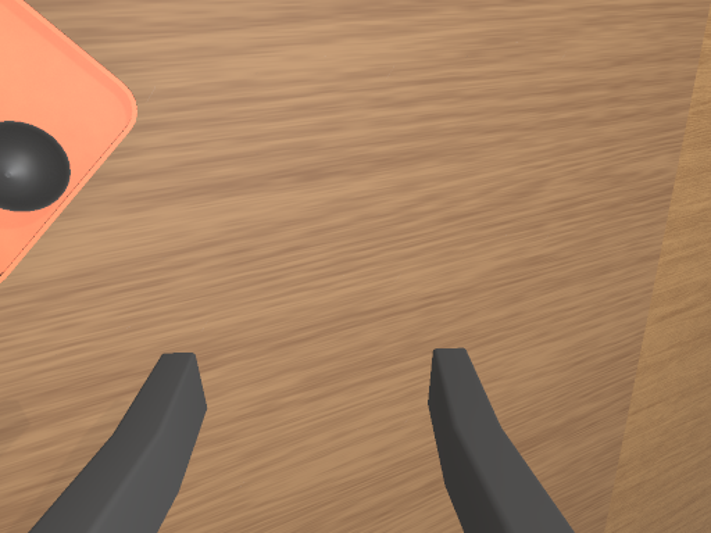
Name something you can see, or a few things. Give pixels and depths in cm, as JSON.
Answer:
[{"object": "ball", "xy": [31, 167], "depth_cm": 27.0}]

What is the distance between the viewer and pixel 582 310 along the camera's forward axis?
1.965ft

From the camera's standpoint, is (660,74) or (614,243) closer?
(660,74)

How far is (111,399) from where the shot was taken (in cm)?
39.4

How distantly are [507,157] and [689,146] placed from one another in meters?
1.466

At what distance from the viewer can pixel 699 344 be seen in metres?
2.013

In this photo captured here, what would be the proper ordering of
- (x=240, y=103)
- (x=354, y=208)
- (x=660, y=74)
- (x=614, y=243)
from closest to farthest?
(x=240, y=103), (x=354, y=208), (x=660, y=74), (x=614, y=243)

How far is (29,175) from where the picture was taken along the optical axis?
0.271m

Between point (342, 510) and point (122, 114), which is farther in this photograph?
point (342, 510)

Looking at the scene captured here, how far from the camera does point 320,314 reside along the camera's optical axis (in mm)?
446

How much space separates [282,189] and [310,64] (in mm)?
100

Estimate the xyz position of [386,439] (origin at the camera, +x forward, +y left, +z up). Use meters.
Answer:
(0.539, -0.036, -0.199)

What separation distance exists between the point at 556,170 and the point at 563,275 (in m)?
0.134

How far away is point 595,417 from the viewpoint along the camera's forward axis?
696 millimetres

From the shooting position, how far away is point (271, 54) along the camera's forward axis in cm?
35.1

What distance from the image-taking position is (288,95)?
14.40 inches

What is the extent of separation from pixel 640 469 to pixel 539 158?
2.313 meters

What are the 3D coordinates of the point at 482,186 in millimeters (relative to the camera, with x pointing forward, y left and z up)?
(470, -127, 80)
